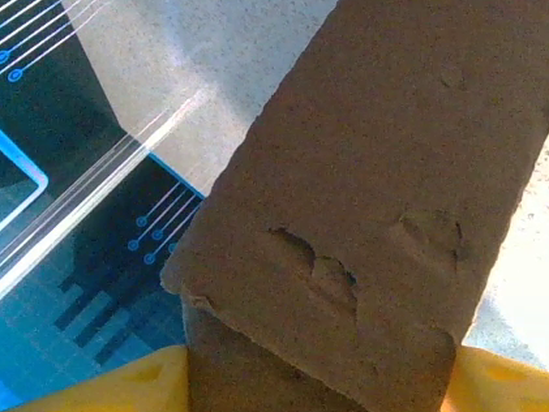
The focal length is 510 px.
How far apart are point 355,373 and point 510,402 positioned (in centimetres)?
2.4

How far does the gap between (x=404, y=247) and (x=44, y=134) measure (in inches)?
28.44

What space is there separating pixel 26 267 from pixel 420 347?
0.88 m

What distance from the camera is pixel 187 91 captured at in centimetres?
51.7

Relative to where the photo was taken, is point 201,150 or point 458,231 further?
point 201,150

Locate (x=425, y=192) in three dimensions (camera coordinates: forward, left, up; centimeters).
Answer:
(8.8, -2.7, 0.2)

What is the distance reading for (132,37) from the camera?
0.50 m

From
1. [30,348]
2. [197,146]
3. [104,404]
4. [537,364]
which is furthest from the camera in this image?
[30,348]

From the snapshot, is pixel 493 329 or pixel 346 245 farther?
pixel 493 329

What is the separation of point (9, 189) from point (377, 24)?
2.483 ft

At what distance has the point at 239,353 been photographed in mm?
86

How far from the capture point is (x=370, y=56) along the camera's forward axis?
9.3 centimetres

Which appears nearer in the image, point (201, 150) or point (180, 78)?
point (180, 78)

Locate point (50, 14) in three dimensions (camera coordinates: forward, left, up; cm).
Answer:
(57.0, 24.5, 21.0)

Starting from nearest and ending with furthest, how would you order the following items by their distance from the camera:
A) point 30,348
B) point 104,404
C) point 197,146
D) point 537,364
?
point 104,404 < point 537,364 < point 197,146 < point 30,348

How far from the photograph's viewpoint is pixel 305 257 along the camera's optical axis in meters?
0.09

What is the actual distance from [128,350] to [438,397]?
0.82 m

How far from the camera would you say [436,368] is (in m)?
0.08

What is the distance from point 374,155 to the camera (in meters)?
0.09

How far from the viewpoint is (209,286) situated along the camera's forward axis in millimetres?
85

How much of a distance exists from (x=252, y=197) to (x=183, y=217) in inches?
32.80

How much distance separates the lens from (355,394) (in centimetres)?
8.2

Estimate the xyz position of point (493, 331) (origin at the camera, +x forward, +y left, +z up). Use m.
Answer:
(0.458, -0.202, -0.116)
